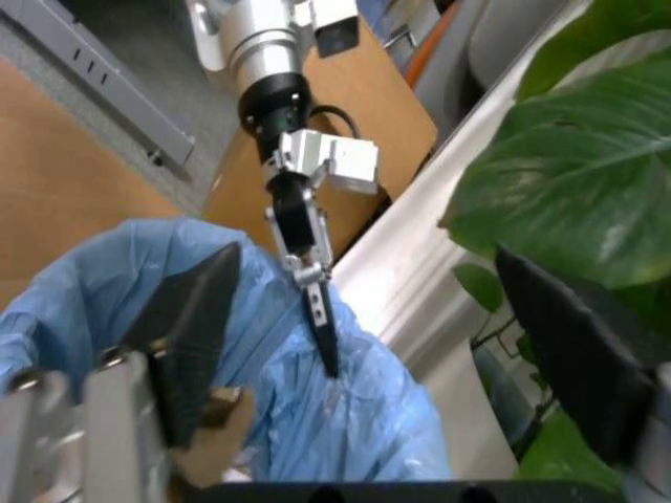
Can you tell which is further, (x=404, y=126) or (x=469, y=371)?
(x=404, y=126)

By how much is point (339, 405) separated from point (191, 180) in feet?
2.615

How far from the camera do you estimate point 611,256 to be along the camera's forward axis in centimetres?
22.2

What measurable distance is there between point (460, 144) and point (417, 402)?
0.504 metres

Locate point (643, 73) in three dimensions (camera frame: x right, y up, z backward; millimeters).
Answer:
(267, 117, -289)

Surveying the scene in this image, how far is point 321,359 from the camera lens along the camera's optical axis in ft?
1.014

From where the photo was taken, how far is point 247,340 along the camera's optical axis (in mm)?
302

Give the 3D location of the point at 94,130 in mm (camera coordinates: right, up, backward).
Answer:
(-554, 218, -777)

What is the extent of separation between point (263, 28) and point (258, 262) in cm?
15.5

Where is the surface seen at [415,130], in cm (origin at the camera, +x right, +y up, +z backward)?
(19.2, 21.8, -78.8)

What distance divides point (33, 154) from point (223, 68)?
0.530 meters

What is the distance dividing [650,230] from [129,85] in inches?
37.09

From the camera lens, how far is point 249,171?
2.691 ft

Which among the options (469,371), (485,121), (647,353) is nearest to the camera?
(647,353)

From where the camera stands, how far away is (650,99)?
0.276m

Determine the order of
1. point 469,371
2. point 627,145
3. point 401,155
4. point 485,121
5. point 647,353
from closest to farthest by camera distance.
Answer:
point 647,353
point 627,145
point 469,371
point 485,121
point 401,155

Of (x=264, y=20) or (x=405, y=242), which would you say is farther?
(x=405, y=242)

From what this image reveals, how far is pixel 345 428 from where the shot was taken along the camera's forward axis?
0.280 metres

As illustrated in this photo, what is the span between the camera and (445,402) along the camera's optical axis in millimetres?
465

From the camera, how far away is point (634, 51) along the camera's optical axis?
1.064ft

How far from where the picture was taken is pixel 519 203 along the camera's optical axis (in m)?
0.268

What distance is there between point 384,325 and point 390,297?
0.047m

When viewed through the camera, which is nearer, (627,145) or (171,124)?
(627,145)
